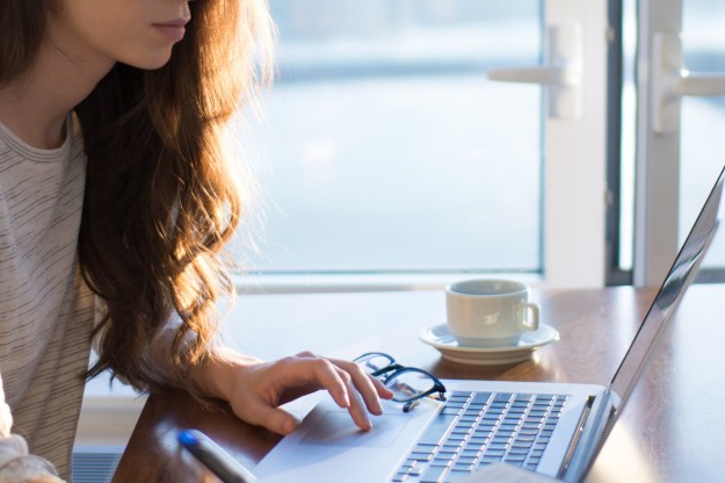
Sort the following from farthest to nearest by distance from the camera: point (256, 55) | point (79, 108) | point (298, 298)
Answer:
1. point (256, 55)
2. point (298, 298)
3. point (79, 108)

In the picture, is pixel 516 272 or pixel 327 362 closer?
pixel 327 362

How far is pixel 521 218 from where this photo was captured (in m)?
2.36

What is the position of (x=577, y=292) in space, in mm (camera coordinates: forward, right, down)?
(1624, 279, 65)

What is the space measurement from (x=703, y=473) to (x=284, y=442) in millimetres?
334

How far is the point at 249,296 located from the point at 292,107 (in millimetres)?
577

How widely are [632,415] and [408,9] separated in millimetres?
1336

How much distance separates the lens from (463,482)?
2.77 feet

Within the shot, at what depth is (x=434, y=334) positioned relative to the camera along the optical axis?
4.44ft

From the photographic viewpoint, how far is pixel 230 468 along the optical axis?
0.93 m

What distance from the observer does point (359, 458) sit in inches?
39.0

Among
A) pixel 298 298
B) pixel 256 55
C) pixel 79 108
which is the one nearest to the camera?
pixel 79 108

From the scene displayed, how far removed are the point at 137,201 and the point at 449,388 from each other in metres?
0.41

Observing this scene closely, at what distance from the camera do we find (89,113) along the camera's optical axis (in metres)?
1.38

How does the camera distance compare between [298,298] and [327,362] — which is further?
[298,298]

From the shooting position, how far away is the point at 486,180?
2343mm

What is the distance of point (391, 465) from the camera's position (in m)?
0.97

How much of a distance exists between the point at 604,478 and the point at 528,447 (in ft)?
0.22

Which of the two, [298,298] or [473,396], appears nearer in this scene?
[473,396]

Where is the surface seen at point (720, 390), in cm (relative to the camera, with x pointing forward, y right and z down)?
(117, 33, 14)

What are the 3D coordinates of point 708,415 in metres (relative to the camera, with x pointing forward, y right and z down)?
(1.10, 0.30, 0.15)

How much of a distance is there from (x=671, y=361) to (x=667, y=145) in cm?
100

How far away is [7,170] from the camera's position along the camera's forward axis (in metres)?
1.16
